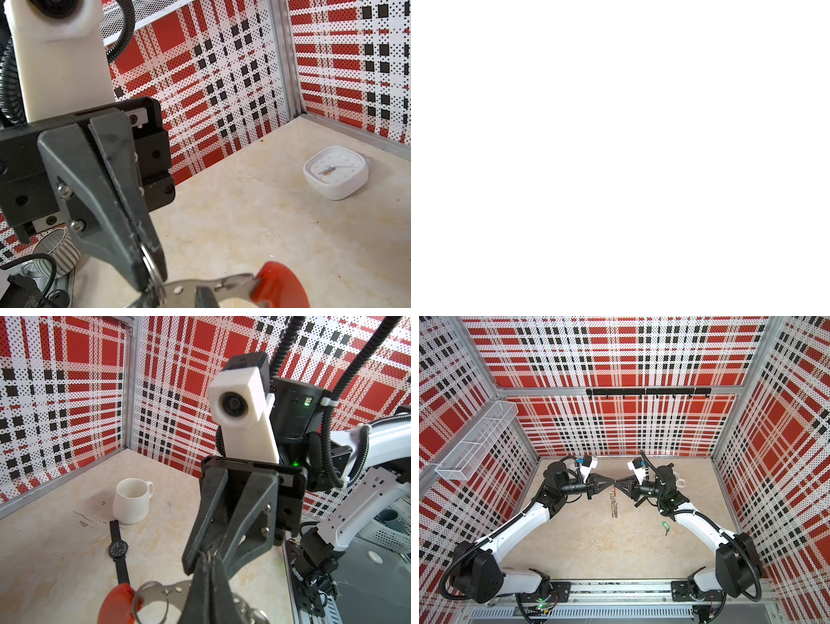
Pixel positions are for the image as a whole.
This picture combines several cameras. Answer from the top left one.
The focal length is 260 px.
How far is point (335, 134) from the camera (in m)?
0.63
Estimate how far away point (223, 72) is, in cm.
71.2
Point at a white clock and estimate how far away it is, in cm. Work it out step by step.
Pixel: (335, 173)
Edge pixels: (322, 150), (352, 193)
Span in pixels = √((352 − 322)² + (193 − 150)²) = 52 px
Actual span ≈ 9.7 cm
Distance = focal length × actual span / span in pixels = 260 × 9.7 / 52 = 48.5 cm
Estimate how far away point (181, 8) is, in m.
0.62
